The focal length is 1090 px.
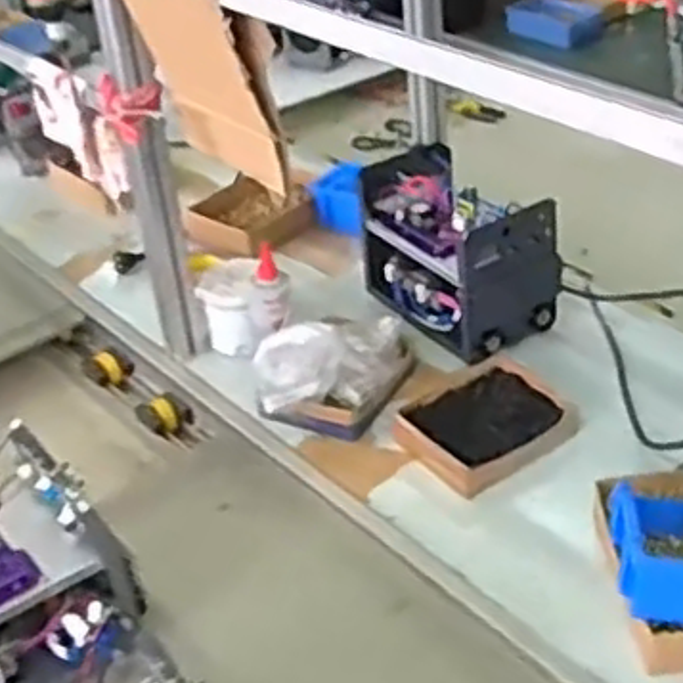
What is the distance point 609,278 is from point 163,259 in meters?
0.754

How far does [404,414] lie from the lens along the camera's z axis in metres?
1.321

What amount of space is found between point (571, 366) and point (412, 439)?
251 millimetres

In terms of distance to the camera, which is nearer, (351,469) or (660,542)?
(660,542)

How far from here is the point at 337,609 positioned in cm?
111.8

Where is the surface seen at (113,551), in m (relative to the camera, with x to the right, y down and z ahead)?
(-0.203, 0.188, 1.031)

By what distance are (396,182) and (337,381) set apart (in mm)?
316

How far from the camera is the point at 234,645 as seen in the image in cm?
113.0

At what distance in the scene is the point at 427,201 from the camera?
148.4cm

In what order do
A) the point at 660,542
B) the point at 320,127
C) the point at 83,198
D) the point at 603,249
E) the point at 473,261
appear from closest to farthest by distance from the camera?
the point at 660,542 → the point at 473,261 → the point at 603,249 → the point at 83,198 → the point at 320,127

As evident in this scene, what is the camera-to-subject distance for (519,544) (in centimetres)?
123.1

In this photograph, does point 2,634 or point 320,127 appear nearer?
point 2,634

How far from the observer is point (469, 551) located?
1.211 m

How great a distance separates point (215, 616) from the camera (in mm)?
1152

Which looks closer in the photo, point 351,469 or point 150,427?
point 351,469

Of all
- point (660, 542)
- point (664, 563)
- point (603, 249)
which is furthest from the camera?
point (603, 249)

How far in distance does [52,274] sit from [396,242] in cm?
55.1

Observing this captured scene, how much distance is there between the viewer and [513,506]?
4.045 feet

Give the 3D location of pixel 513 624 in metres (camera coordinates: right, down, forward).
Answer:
(0.167, 0.271, 1.055)

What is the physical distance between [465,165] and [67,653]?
4.470 ft

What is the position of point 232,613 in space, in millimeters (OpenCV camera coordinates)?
(-108, 275, 1152)

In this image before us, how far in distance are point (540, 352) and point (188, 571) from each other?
21.02 inches

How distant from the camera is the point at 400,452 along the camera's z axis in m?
1.313
